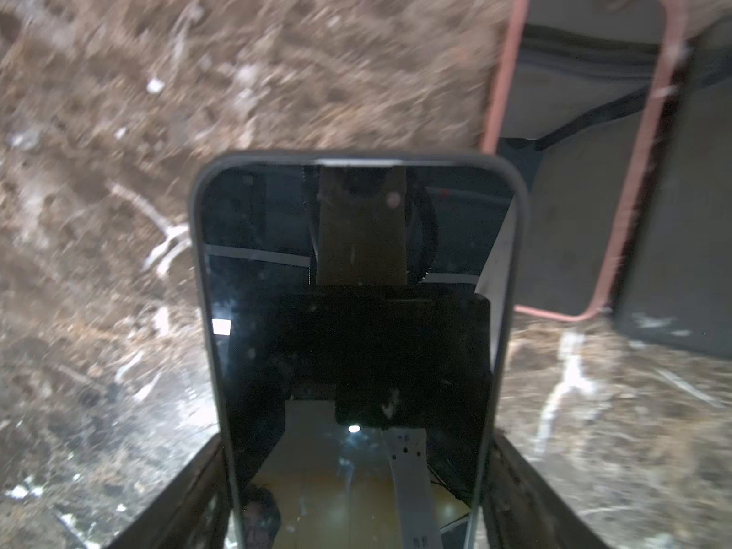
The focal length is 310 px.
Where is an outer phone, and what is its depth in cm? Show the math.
Pixel: (578, 233)
Edges: (485, 126), (644, 167)
Apparent size = √((644 − 485)² + (167 − 126)²) = 164 px
Actual size ≈ 7.9 cm
Distance = focal length × actual size / apparent size = 310 × 7.9 / 164 = 14.9 cm
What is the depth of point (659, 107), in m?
0.15
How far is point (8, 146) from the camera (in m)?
0.17
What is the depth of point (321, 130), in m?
0.16
